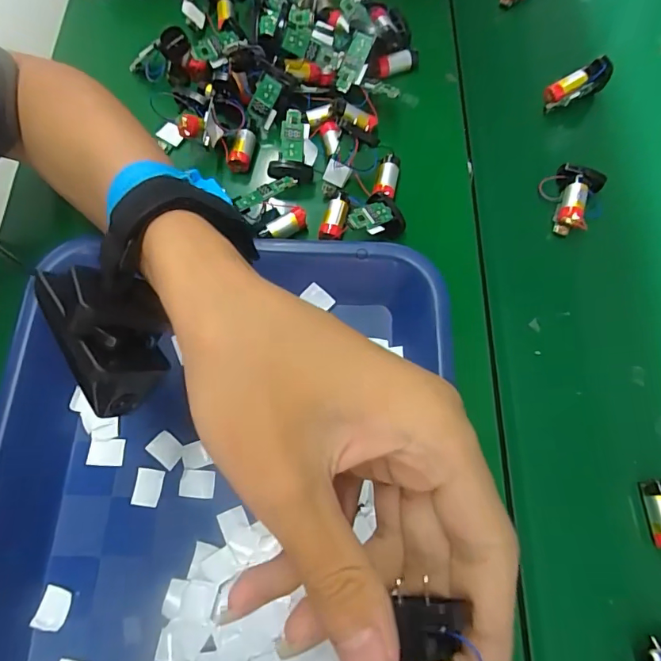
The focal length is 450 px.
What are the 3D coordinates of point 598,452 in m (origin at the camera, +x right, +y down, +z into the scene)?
(0.174, 0.079, 0.295)

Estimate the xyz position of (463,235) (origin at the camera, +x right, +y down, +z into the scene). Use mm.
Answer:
(133, -95, 455)

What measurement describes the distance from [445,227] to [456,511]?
0.37m

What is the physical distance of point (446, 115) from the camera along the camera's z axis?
0.39 m

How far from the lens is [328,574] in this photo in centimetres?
12.1

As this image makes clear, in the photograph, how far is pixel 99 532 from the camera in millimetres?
254

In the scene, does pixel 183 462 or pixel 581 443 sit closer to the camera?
pixel 183 462

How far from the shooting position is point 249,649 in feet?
0.76

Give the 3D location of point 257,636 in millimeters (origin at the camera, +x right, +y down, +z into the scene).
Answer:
(-37, 157, 234)

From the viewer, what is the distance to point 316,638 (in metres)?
0.13

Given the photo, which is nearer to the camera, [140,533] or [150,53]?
[140,533]

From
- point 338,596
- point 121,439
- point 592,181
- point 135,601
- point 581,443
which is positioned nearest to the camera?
point 338,596

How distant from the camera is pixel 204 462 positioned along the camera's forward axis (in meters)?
0.26

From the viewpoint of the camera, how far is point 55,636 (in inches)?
9.28

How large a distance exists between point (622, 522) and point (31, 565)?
34.6cm

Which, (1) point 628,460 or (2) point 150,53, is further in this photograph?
(2) point 150,53

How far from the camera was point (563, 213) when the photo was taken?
0.32 meters

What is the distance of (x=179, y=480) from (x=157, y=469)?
1.5cm

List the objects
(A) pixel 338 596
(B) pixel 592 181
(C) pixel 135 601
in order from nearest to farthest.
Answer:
(A) pixel 338 596 < (C) pixel 135 601 < (B) pixel 592 181

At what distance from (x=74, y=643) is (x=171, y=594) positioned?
0.05m

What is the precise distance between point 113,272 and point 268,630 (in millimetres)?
194

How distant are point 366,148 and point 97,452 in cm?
26.9

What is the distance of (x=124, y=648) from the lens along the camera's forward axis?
0.771 feet
